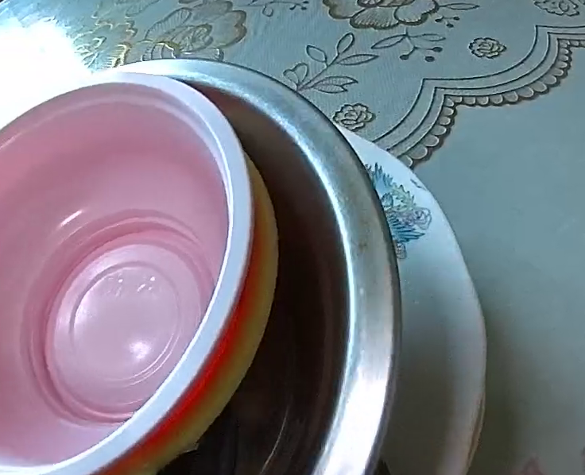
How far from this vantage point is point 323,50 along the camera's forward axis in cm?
28.4

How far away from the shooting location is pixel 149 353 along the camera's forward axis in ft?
0.402

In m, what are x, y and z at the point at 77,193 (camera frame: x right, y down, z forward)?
(-0.065, -0.014, 0.137)

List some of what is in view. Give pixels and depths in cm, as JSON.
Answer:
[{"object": "basin", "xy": [362, 304], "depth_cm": 8.2}]

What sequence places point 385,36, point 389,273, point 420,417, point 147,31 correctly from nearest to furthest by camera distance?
point 389,273 → point 420,417 → point 385,36 → point 147,31

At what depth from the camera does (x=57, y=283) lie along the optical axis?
139 mm

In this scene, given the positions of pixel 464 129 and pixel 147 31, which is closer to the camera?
pixel 464 129

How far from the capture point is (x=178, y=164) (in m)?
0.123

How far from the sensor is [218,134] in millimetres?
99

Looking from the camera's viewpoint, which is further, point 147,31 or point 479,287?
point 147,31

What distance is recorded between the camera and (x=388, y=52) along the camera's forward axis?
0.878 feet

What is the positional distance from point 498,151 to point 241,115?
0.140 m

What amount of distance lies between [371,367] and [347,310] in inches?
0.45

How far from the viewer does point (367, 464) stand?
6.9cm

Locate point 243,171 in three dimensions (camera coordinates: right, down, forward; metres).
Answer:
(-0.009, -0.013, 0.093)

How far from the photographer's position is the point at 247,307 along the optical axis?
8.6 cm

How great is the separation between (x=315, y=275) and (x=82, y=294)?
81 mm
